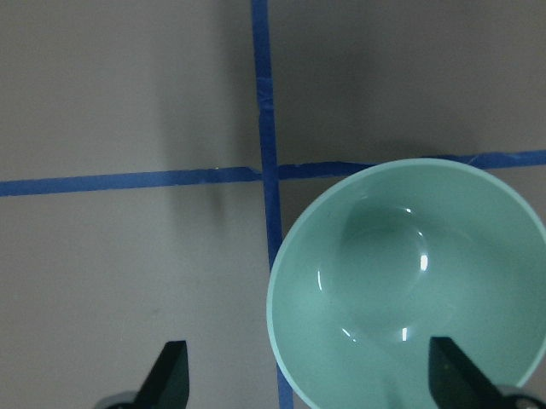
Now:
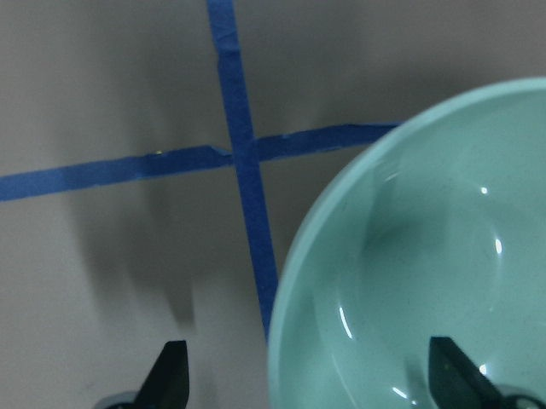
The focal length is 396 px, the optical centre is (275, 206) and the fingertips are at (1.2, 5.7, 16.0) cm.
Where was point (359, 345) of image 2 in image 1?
[331, 305]
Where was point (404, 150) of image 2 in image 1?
[371, 182]
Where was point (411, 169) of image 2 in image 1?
[375, 195]
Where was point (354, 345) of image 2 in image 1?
[327, 305]
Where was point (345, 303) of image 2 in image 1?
[324, 278]
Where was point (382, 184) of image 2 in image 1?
[355, 203]
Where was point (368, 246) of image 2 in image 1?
[343, 242]
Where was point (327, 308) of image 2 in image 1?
[312, 278]
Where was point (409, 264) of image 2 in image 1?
[370, 257]
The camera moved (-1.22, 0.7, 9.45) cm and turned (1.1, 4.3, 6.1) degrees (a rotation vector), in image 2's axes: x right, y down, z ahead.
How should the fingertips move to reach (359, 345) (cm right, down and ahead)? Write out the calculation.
In image 1: (331, 305)
Lens distortion: small
Without the rotation = (331, 305) rotated by (-1.1, -4.3, -6.1) degrees = (312, 307)
Disparity in x = 312 − 359 = -47 px
Pixels from centre = 312 − 275 = 37 px
Depth = (focal length × move right − pixels from centre × move ahead) / disparity = (396 × (-1.22) − 37 × 9.45) / (-47) = (-483.12 − 349.65) / (-47) = -832.77 / (-47) = 17.7 cm
Right of the camera = (x − centre x) × depth / focal length = (359 − 275) × 17.7 / 396 = 3.8 cm
Down from the camera = (y − centre y) × depth / focal length = (345 − 206) × 17.7 / 396 = 6.2 cm
From the fingertips = (right, down, depth) − fingertips = (3.8, 6.2, 17.7) − (1.2, 5.7, 16.0) = (2.6, 0.5, 1.7) cm
If I closed now, would that point be between the fingertips? no
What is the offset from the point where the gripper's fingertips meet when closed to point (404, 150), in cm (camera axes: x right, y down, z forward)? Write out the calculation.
In image 1: (371, 182)
Lens distortion: small
Without the rotation = (371, 182) rotated by (-1.1, -4.3, -6.1) degrees = (337, 182)
Disparity in x = 337 − 404 = -67 px
Pixels from centre = 337 − 275 = 62 px
Depth = (focal length × move right − pixels from centre × move ahead) / disparity = (396 × (-1.22) − 62 × 9.45) / (-67) = (-483.12 − 585.9) / (-67) = -1069.02 / (-67) = 16.0 cm
Right of the camera = (x − centre x) × depth / focal length = (404 − 275) × 16.0 / 396 = 5.2 cm
Down from the camera = (y − centre y) × depth / focal length = (150 − 206) × 16.0 / 396 = -2.3 cm
From the fingertips = (right, down, depth) − fingertips = (5.2, -2.3, 16.0) − (1.2, 5.7, 16.0) = (4.0, -8.0, 0.0) cm
If I closed now, would that point be between the fingertips? no
